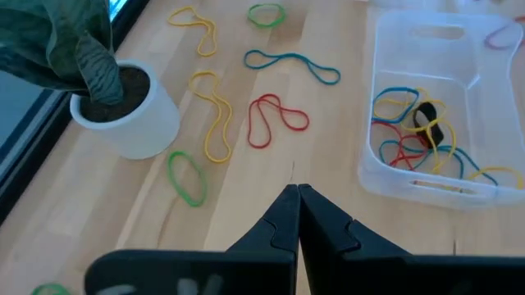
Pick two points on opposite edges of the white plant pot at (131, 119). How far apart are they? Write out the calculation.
True size ≈ 8.3 cm
Opposite edges: (100, 135), (163, 87)
Apparent size = sqrt((163 - 100)^2 + (135 - 87)^2) = 79 px
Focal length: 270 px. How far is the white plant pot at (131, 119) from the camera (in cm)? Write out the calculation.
Depth = focal length * true size / apparent size = 270 * 8.3 / 79 = 28.4 cm
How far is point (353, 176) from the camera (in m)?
0.29
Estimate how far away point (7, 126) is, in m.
0.35
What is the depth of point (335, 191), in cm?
28.4
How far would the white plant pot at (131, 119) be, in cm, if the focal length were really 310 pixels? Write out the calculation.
Depth = focal length * true size / apparent size = 310 * 8.3 / 79 = 32.6 cm
